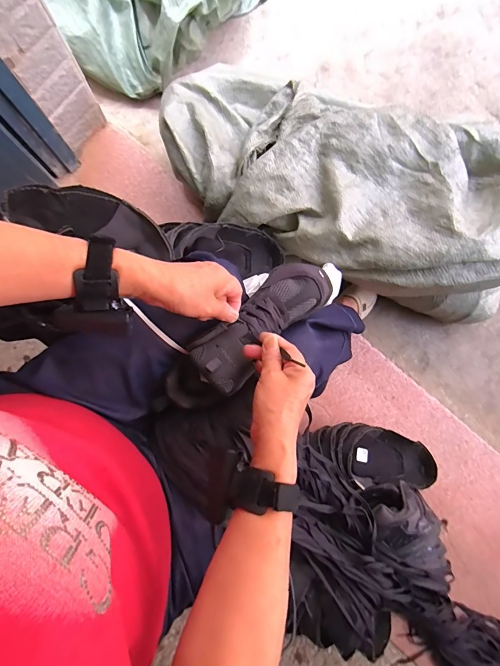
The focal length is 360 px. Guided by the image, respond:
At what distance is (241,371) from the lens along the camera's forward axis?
1.402 feet

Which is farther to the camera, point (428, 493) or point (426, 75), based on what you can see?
point (426, 75)

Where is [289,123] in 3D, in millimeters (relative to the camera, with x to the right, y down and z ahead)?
(87, -461, 781)

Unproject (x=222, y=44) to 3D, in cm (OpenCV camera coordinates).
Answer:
(-8.3, -87.7, 108.0)

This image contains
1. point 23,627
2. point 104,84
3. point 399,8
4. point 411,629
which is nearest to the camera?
point 23,627

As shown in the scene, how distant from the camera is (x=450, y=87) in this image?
43.04 inches

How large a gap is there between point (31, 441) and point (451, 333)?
0.974 meters

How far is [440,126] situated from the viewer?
0.684 meters

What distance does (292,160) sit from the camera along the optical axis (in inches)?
29.39

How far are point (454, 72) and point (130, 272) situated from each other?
131.6cm

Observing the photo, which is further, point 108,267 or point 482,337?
point 482,337

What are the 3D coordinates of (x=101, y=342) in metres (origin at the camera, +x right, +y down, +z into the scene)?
(-0.177, 0.011, 0.423)

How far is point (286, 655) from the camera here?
2.727ft

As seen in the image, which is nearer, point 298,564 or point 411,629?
point 298,564

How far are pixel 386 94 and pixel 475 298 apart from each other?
722 millimetres

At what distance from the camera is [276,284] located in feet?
1.524

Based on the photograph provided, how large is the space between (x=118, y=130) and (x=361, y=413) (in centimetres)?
98.6

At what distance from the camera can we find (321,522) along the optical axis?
643 millimetres

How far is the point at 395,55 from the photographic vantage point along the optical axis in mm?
1086

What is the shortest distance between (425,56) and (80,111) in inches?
40.66

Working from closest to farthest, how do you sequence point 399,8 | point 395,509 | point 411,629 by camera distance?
1. point 395,509
2. point 411,629
3. point 399,8

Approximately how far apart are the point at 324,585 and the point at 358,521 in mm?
141

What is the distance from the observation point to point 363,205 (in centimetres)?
70.3
